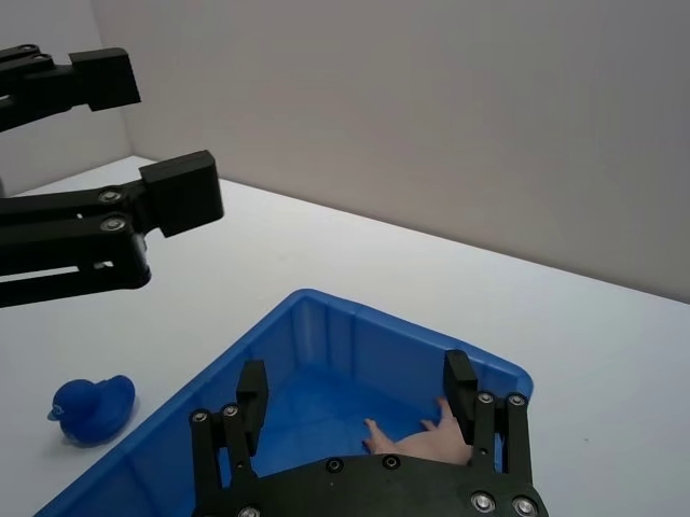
Q1. Give me the range from the camera to point 541,274.
a) 16 cm b) 27 cm c) 46 cm d) 79 cm
A1. c)

Q2. Give me the range from the camera to point 287,22.
a) 20 cm b) 51 cm c) 81 cm d) 32 cm
A2. b)

Q3. Give me the range from the camera to point 210,408.
a) 14 cm b) 26 cm c) 7 cm
A3. b)

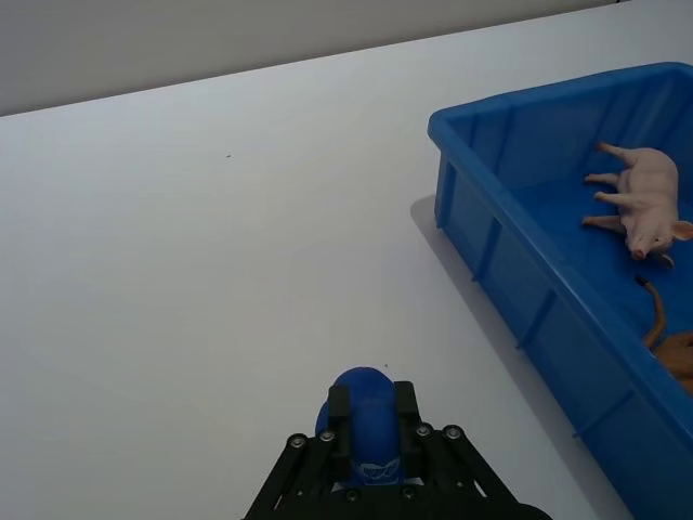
Q4. Give me the range from the camera to point 607,130.
a) 27 cm b) 102 cm c) 53 cm
A4. a)

Q5. Give me the range from the camera to point 446,359.
a) 11 cm b) 22 cm
A5. b)

Q6. Give me the range from the camera to point 276,270.
a) 48 cm b) 26 cm c) 166 cm d) 89 cm
A6. b)

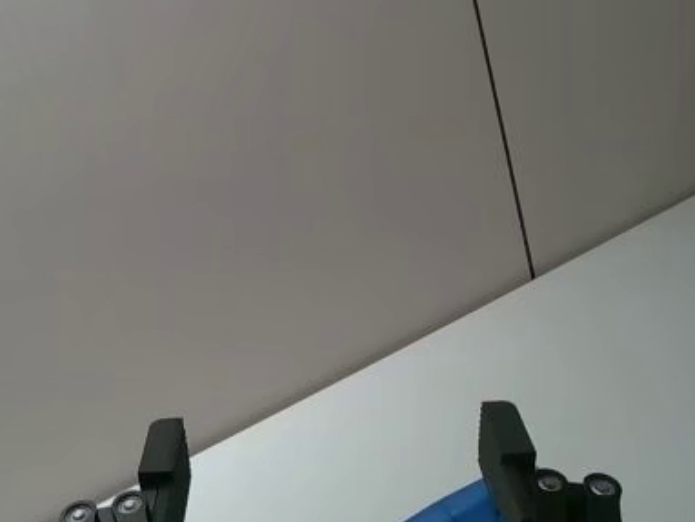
Q7. Give me the range from the camera to point 446,206.
a) 64 cm b) 235 cm c) 451 cm d) 122 cm
A7. a)

Q8. Give me the range from the camera to point 268,381.
a) 23 cm b) 60 cm c) 37 cm
A8. b)

Q9. Give me the range from the camera to point 48,91.
a) 79 cm b) 135 cm c) 46 cm d) 27 cm
A9. c)

